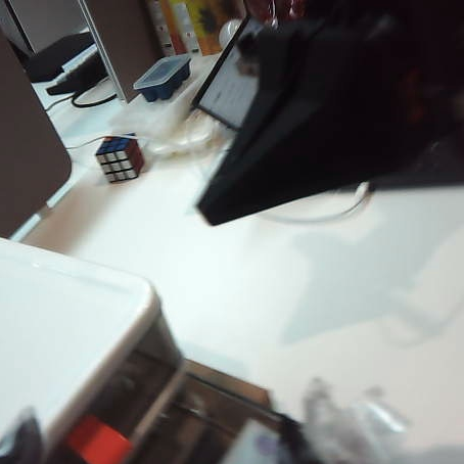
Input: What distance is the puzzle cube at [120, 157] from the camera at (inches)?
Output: 29.5 inches.
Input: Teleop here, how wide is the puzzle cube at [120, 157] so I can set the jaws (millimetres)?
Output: 76 millimetres.
